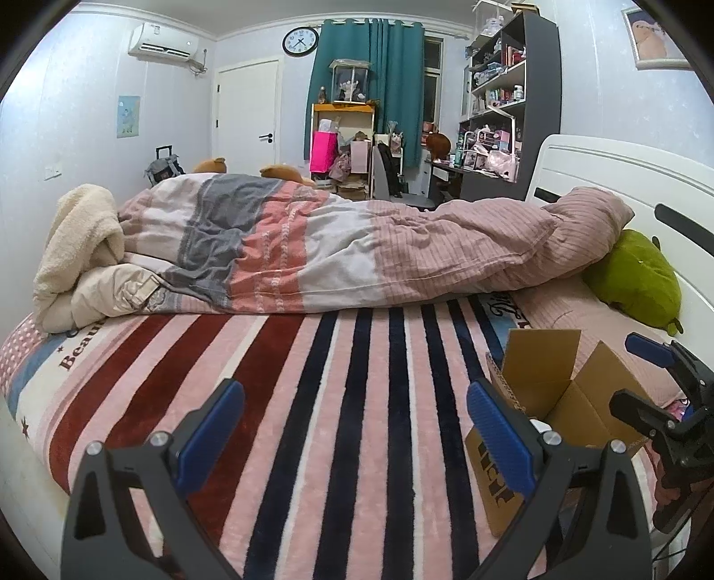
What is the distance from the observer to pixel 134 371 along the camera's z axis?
35.0 centimetres

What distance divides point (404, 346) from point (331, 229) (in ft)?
0.97

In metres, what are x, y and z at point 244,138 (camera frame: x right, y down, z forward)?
(-1.303, -1.911, 2.591)

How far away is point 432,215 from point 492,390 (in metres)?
0.62

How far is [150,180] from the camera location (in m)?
1.62

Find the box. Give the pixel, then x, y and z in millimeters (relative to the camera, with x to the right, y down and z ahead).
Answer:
(549,393), at (256, 121, 282)

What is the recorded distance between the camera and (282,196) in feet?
2.21

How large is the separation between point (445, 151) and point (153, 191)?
2.18 metres

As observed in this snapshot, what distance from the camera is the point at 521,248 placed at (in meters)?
0.49

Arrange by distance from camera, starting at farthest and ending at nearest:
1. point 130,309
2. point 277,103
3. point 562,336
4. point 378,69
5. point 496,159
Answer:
point 277,103 > point 378,69 > point 496,159 > point 130,309 > point 562,336

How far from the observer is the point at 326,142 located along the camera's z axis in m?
2.24

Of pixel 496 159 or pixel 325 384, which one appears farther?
pixel 496 159

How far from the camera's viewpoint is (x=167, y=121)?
5.857ft

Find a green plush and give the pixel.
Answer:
(633, 277)

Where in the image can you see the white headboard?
(625,178)

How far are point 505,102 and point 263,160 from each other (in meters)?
2.55

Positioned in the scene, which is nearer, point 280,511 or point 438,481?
point 280,511

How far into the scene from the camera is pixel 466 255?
533mm

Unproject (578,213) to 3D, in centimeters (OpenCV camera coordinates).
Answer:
(52.8, -21.0, 46.4)

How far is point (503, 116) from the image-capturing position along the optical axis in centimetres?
141.6
